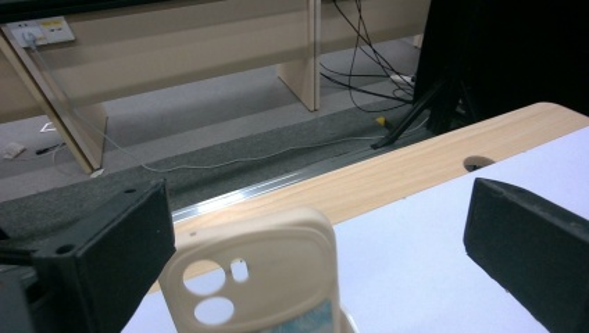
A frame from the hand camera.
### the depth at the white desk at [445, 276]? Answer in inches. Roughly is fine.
11

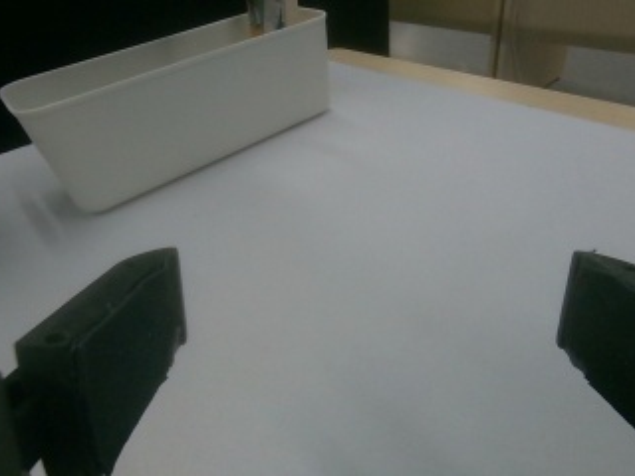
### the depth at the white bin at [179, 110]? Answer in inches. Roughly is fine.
14

